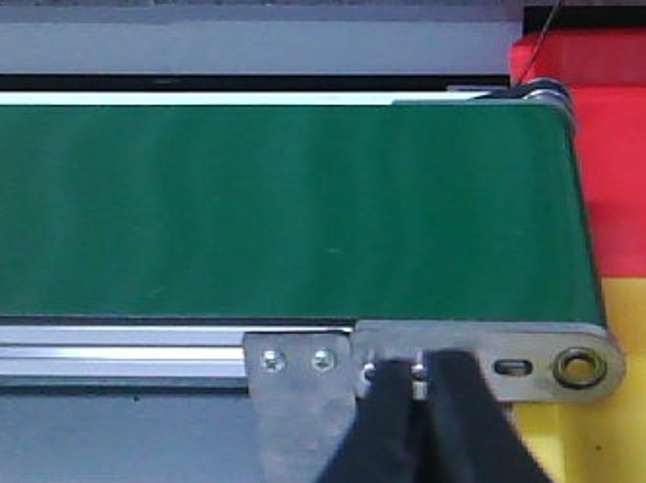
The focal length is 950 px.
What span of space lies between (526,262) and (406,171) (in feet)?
0.25

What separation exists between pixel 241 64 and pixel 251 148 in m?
0.23

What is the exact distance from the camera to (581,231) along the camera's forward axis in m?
0.32

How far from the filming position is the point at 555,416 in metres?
0.29

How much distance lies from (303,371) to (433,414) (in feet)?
0.68

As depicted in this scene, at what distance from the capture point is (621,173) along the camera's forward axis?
18.49 inches

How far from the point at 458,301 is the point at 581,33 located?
29.3 centimetres

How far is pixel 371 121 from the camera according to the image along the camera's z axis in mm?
400

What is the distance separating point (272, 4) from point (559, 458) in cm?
34.9

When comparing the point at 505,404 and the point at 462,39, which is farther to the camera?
the point at 462,39

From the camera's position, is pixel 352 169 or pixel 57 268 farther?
pixel 352 169

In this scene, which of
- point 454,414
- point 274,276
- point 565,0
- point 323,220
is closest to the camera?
point 454,414

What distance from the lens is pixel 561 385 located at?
0.929ft

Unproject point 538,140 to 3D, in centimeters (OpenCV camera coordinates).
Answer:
(8.7, -4.0, 37.4)

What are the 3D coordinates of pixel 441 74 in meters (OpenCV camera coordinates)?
(0.073, -0.103, 0.579)

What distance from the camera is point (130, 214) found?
0.36 m

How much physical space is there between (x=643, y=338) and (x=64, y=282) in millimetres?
210

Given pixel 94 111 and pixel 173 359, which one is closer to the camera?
pixel 173 359

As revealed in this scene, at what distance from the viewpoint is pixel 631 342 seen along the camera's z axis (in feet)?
1.18

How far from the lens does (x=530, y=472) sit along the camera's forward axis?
8.6 centimetres

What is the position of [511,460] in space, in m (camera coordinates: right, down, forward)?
(0.017, 0.020, 0.088)

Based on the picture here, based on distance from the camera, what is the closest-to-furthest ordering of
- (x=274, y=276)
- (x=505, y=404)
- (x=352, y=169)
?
(x=505, y=404)
(x=274, y=276)
(x=352, y=169)

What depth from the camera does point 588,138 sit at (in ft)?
1.64
